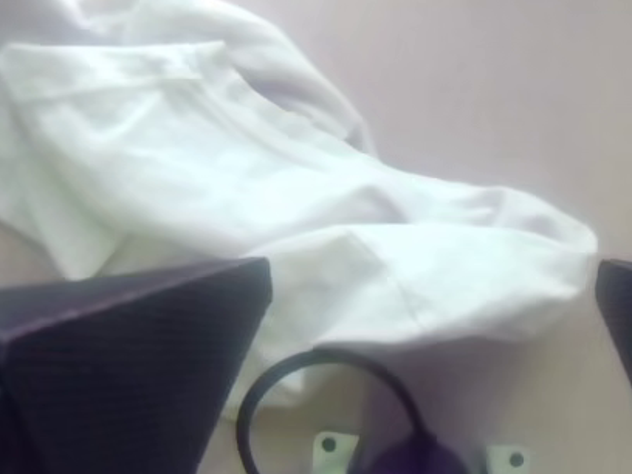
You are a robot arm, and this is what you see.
If I'm looking through this camera, how far away is the spot at (313,90), in mm? Say it as you would aloud.
=> two hundred seventy-four millimetres
Range to the spot at (5,282), in mm? Say it as you would aloud.
=> three hundred thirty-three millimetres
How far off is the spot at (491,369) from whoever took this picture, in mm? Say it as you would aloud.
=> two hundred sixty-two millimetres
Find the distance between the spot at (569,192) and the camera. Report lengths in mm. Say it as you would aloud.
=> two hundred fifty-three millimetres
From the camera's point of view, which is nearer: the spot at (474,175) or the spot at (194,440)?
=> the spot at (194,440)
